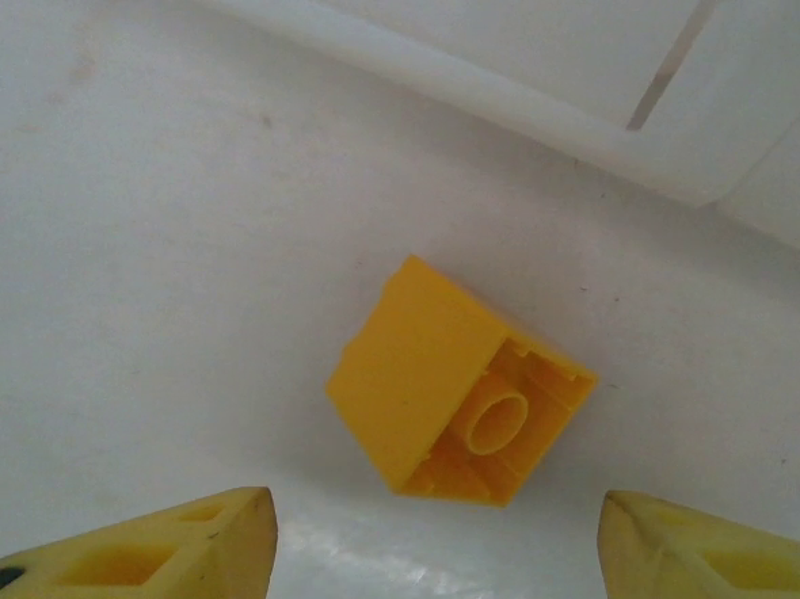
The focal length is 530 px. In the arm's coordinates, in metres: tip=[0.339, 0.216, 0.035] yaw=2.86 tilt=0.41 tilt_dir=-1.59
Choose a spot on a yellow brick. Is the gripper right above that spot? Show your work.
Yellow brick: pixel (454, 386)
Going straight down, the gripper lands at: (438, 515)
Gap right in the image ≈ 0.003 m
Gap up in the image ≈ 0.025 m
Image right, in the arm's axes = (cos(yaw), sin(yaw)) = (cos(2.86), sin(2.86)) = (-0.961, 0.278)
Image up, in the arm's axes = (-sin(yaw), cos(yaw)) = (-0.278, -0.961)
Move = gap right * image right + gap up * image up = 0.003 * (-0.961, 0.278) + 0.025 * (-0.278, -0.961) = (-0.010, -0.023) m
Goal = tip + move = (0.339, 0.216) + (-0.010, -0.023) = (0.329, 0.193) m
Distance to move = sqrt((-0.010)^2 + (-0.023)^2) = 0.025 m
Lined up (within 0.02 m)? 0.025 >= 0.02, so no
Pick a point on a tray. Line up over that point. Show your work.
Tray: pixel (543, 109)
Going straight down, the gripper lands at: (438, 515)
Gap right in the image ≈ 0.016 m
Gap up in the image ≈ 0.064 m
Image right, in the arm's axes = (cos(yaw), sin(yaw)) = (cos(2.86), sin(2.86)) = (-0.961, 0.278)
Image up, in the arm's axes = (-sin(yaw), cos(yaw)) = (-0.278, -0.961)
Move = gap right * image right + gap up * image up = 0.016 * (-0.961, 0.278) + 0.064 * (-0.278, -0.961) = (-0.033, -0.057) m
Goal = tip + move = (0.339, 0.216) + (-0.033, -0.057) = (0.306, 0.159) m
Distance to move = sqrt((-0.033)^2 + (-0.057)^2) = 0.066 m
Lined up before moving (within 0.02 m)? 0.066 >= 0.02, so no
